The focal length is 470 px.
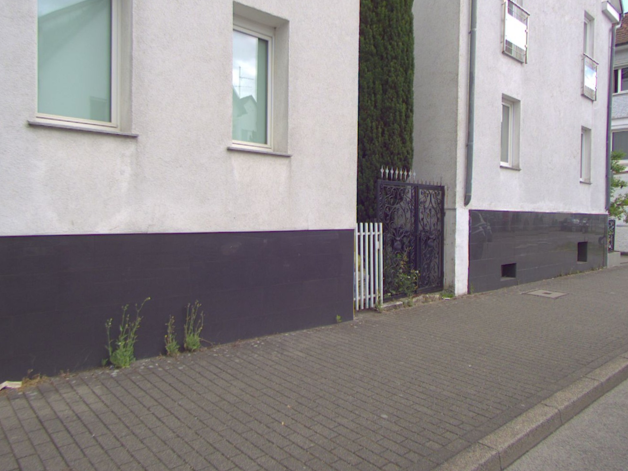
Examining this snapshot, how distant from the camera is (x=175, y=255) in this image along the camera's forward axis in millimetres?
4430

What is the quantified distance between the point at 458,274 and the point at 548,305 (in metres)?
1.43

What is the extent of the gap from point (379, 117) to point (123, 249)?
15.5ft

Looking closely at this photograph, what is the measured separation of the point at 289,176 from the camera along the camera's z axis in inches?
213

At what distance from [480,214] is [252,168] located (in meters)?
5.27

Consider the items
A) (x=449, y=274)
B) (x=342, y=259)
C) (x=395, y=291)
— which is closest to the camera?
(x=342, y=259)

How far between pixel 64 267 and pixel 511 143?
8881mm

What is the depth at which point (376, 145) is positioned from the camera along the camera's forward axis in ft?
24.4

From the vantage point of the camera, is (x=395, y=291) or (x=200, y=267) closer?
(x=200, y=267)

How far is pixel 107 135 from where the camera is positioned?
3.99 m

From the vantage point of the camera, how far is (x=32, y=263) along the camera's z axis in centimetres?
358

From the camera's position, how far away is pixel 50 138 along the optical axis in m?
3.67

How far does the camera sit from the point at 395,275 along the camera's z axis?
7.72 m

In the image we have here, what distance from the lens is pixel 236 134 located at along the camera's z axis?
5203 mm

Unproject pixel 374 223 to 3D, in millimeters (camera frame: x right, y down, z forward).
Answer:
(859, -169, 6778)

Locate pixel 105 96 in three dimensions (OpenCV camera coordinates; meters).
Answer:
(-1.90, -1.22, 4.21)

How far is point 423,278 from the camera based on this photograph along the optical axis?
8.18 meters

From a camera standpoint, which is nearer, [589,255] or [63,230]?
[63,230]

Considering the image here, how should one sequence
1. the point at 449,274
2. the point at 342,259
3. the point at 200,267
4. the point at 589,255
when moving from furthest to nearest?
the point at 589,255 → the point at 449,274 → the point at 342,259 → the point at 200,267

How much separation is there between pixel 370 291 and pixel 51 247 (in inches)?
174

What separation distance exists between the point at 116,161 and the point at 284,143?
198 cm

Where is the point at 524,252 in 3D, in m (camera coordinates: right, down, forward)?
(4.42, 0.34, 10.14)

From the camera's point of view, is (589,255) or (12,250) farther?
(589,255)
